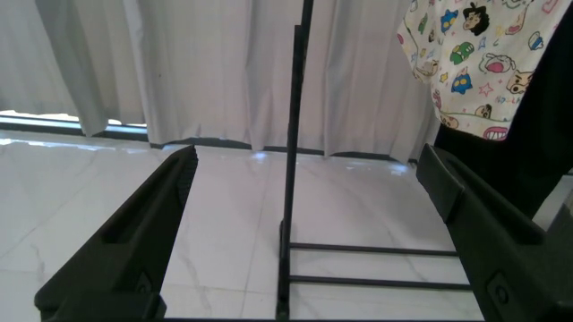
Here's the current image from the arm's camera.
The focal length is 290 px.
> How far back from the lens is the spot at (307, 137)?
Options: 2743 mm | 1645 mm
1645 mm
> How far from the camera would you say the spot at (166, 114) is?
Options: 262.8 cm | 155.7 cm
155.7 cm
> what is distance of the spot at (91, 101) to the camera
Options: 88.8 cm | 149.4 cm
149.4 cm
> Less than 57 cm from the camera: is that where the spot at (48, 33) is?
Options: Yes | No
No
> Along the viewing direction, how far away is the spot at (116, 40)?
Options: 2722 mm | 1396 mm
1396 mm
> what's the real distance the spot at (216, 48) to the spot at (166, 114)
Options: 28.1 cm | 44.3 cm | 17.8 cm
44.3 cm
